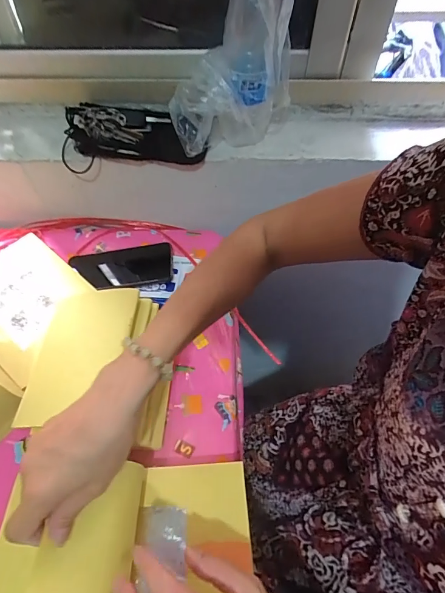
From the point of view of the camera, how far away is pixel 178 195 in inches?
23.97

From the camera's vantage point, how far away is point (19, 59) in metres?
0.54

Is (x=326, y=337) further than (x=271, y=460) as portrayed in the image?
Yes

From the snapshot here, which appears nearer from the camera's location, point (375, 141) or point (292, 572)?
point (292, 572)

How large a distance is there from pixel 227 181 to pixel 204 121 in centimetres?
10.7

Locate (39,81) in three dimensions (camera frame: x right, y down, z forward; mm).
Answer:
(-285, -335, 564)

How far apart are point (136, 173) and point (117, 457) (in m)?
0.43

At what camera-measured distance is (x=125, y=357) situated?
30.6cm

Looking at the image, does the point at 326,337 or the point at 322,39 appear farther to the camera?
the point at 326,337

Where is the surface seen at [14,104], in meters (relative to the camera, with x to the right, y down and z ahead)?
(-0.337, -0.312, 0.587)

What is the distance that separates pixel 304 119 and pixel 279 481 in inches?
21.62

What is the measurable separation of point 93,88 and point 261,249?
1.381 ft

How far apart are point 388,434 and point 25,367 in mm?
436

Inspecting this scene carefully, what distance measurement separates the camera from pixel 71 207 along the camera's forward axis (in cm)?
63.1

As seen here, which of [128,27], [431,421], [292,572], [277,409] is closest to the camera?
[431,421]

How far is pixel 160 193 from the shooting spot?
604 millimetres

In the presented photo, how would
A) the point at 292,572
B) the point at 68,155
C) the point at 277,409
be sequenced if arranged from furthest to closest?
the point at 277,409, the point at 68,155, the point at 292,572

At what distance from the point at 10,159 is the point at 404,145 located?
1.998 ft

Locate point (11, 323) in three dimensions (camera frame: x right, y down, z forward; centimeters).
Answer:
(-30.6, 3.9, 53.4)

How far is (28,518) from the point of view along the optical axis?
0.894ft

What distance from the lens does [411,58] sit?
122.8 centimetres

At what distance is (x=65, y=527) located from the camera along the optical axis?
0.959 feet

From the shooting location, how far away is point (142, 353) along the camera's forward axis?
11.78 inches
